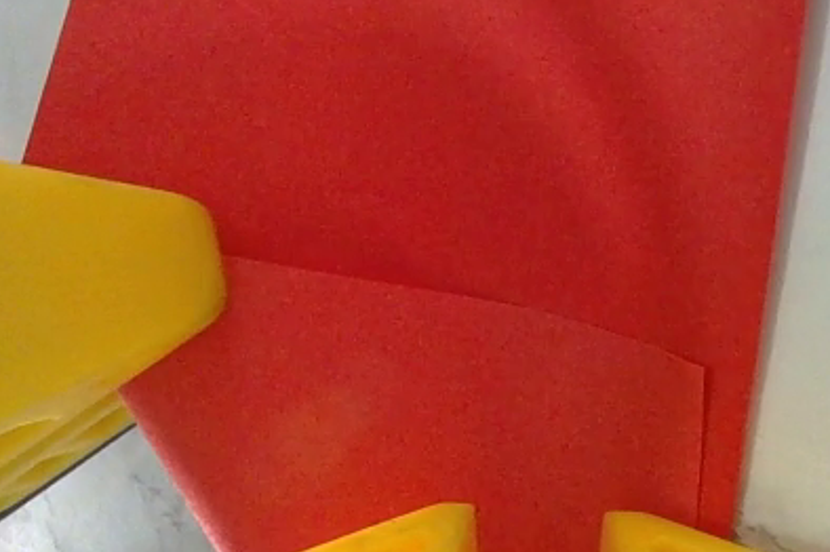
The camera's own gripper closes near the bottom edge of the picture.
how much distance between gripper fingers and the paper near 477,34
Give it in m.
roughly 0.060 meters
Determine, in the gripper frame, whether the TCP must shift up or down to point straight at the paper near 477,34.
up
